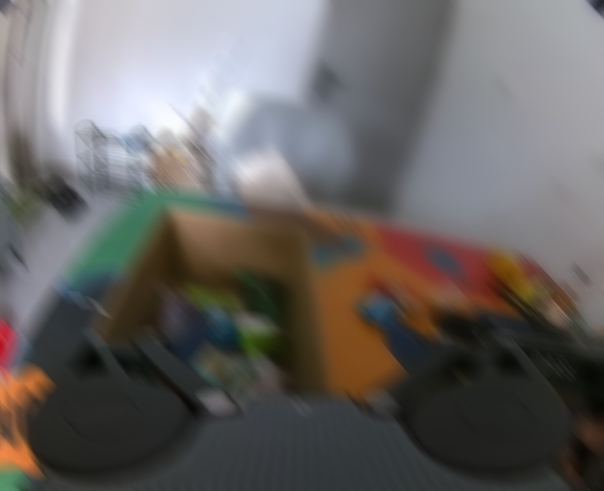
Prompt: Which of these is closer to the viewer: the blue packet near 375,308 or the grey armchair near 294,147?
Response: blue packet

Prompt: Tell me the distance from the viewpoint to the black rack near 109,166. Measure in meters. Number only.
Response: 1.90

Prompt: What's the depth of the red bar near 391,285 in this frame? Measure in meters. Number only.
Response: 0.40

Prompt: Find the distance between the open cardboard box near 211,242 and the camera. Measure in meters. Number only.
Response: 0.30

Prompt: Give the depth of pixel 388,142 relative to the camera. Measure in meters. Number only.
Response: 1.92

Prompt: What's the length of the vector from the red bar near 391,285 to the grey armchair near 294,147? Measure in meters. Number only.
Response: 0.84

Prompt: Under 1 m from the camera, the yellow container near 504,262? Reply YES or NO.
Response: YES.

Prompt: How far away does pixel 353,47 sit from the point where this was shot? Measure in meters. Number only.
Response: 1.51

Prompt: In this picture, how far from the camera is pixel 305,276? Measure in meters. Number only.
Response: 0.27

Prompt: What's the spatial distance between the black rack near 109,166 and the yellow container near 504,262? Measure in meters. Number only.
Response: 2.60

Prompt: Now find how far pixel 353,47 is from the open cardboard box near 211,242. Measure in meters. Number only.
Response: 1.90

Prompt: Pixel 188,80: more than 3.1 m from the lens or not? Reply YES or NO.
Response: NO.

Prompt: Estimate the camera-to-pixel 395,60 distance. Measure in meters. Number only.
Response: 1.55

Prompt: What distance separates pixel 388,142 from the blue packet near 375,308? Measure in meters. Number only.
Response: 1.90

